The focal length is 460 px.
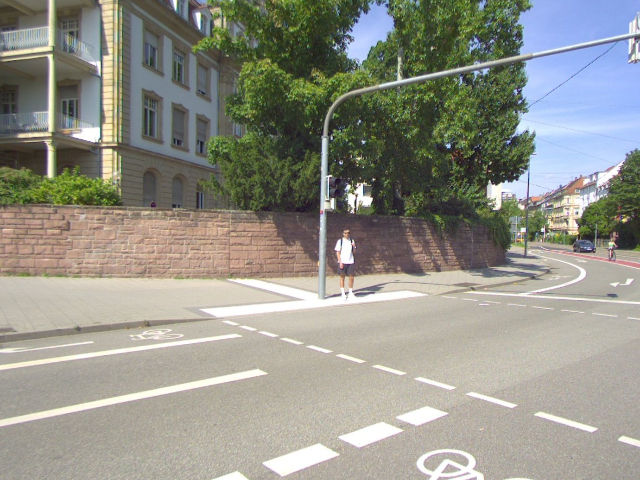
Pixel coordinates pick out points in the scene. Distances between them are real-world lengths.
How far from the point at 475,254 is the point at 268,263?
12.1 m

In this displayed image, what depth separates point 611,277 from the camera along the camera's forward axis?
67.2 ft

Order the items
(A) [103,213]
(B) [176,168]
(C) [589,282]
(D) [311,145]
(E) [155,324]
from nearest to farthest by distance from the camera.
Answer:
(E) [155,324] < (A) [103,213] < (D) [311,145] < (C) [589,282] < (B) [176,168]

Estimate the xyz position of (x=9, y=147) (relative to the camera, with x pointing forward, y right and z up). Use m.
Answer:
(26.93, -17.88, 5.15)

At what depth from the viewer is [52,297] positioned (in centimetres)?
1057

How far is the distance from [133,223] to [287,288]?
5.69m

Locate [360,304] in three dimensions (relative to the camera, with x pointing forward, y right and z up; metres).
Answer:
(11.53, 1.03, -1.55)

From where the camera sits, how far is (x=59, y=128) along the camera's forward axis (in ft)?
87.6

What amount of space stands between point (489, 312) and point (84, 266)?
40.4ft

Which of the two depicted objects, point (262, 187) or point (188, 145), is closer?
point (262, 187)

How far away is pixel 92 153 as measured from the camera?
88.8 feet

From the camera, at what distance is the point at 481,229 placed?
24.0m

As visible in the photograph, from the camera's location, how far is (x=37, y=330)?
7.44 metres

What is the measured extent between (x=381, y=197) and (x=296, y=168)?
5677 mm

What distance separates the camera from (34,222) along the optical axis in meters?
14.7

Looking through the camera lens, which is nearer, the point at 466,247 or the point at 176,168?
the point at 466,247

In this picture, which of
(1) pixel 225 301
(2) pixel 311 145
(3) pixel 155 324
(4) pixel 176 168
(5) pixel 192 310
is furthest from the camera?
(4) pixel 176 168

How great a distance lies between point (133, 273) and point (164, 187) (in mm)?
16761

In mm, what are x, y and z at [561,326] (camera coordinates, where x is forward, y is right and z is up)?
(8401, 4467, -1532)

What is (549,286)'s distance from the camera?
16320 millimetres

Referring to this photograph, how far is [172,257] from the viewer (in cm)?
1548

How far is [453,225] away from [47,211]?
1653cm

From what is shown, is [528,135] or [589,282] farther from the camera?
[528,135]
